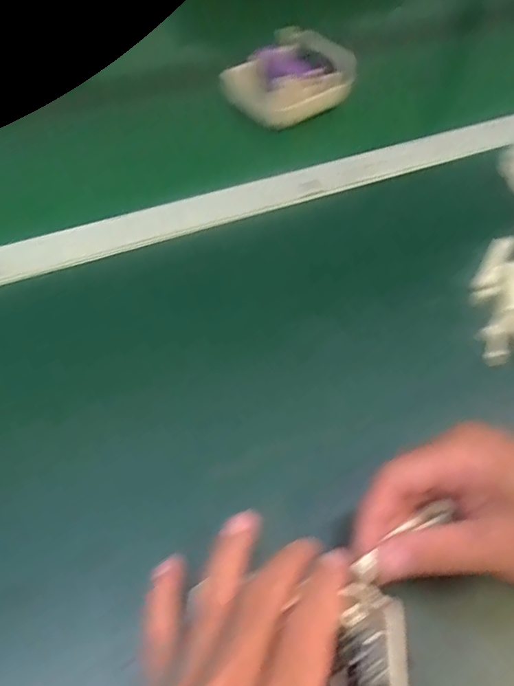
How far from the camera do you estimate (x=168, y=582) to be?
9.93 inches

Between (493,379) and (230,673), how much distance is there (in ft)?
1.11

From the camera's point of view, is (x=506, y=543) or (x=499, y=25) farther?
(x=499, y=25)

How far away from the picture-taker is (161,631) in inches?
9.07

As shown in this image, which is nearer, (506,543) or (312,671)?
(312,671)

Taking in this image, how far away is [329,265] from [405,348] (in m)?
0.10

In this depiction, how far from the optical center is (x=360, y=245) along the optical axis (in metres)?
0.47

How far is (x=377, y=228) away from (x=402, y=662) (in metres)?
0.35

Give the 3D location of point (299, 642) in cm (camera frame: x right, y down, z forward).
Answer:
(1.7, 11.8, 20.5)

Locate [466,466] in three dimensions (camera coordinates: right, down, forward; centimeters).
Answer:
(9.5, 5.6, 23.6)

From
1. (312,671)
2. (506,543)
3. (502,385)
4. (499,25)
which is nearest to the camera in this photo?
(312,671)

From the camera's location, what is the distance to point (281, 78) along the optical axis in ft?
1.66

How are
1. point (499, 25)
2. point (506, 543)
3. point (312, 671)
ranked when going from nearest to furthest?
1. point (312, 671)
2. point (506, 543)
3. point (499, 25)

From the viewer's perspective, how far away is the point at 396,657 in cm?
22.1

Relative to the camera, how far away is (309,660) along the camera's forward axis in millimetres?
200

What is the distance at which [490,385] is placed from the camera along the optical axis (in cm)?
44.7

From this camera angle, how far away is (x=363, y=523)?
0.25 m

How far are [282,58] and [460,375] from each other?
350mm

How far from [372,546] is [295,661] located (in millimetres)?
72

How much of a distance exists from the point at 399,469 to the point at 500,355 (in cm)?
14.5

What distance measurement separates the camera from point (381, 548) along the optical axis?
253mm

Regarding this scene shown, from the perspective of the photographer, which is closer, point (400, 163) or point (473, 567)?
point (473, 567)

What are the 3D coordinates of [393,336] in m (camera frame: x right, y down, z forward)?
(0.123, -0.006, 0.469)
